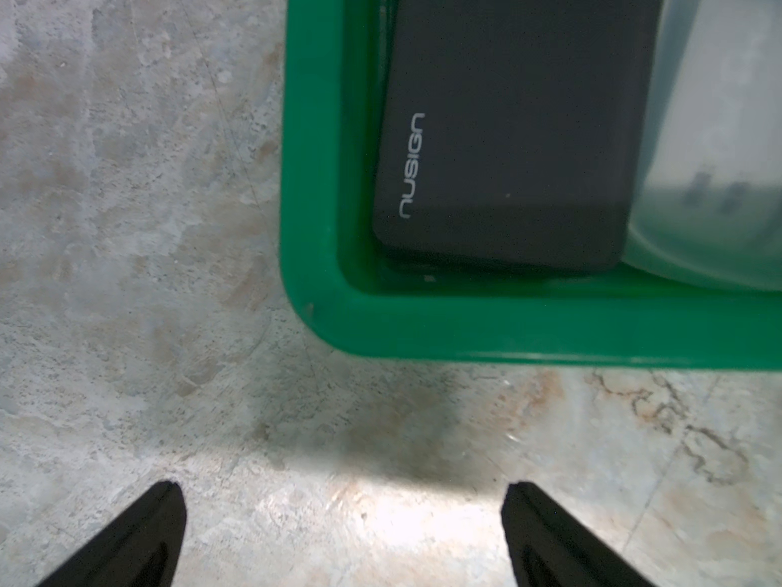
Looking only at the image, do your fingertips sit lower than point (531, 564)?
No.
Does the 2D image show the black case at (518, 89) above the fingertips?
Yes.
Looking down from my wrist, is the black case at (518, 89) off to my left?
No.
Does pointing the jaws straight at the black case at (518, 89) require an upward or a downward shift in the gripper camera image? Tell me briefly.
Up, as the camera sees it.
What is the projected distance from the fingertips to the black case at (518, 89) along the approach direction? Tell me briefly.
Approx. 4.8cm.
